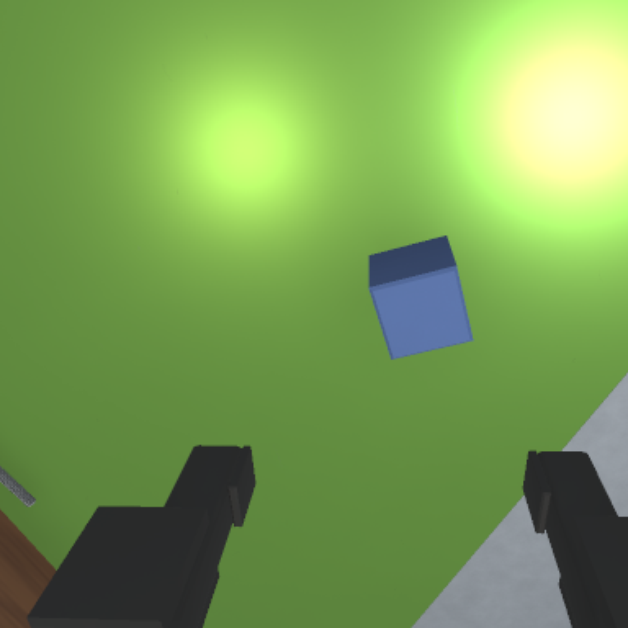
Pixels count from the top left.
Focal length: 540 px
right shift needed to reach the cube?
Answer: yes
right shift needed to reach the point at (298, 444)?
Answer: no
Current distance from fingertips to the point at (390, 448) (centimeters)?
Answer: ~12.5cm
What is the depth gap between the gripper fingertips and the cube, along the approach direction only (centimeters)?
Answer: ~6.3cm
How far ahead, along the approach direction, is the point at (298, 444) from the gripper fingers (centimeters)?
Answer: ~9.7cm
